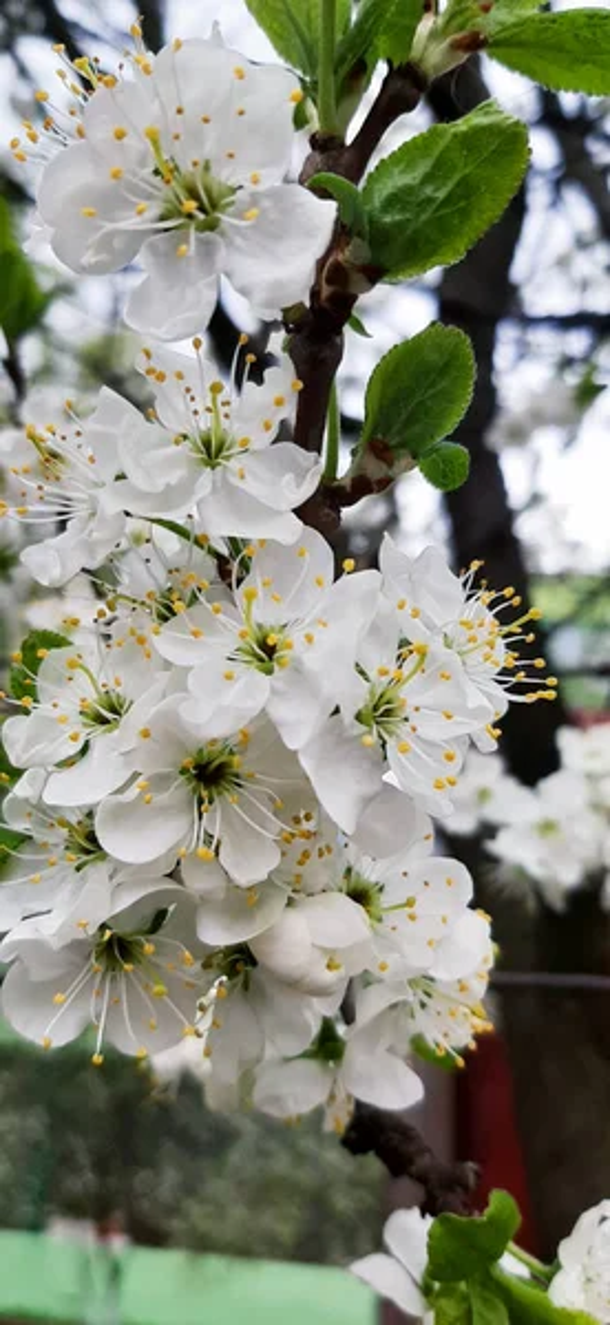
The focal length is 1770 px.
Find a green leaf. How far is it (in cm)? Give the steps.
Pixel: (443, 191)
Endpoints: (372, 261), (518, 120)
Span in pixels = sqrt((518 - 372)^2 + (261 - 120)^2) = 203 px
Real span ≈ 2.0 cm
Distance from the camera = focal length * real span / span in pixels = 1770 * 2.0 / 203 = 17.4 cm
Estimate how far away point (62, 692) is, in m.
0.187
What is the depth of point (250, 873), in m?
0.166
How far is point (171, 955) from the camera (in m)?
0.180
